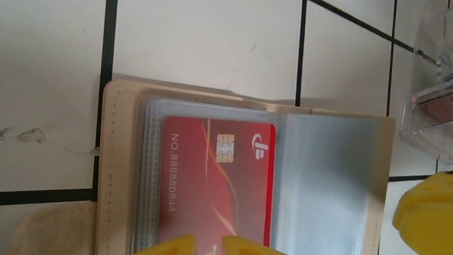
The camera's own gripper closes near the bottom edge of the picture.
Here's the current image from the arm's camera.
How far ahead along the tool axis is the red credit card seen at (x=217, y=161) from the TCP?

1.2 in.

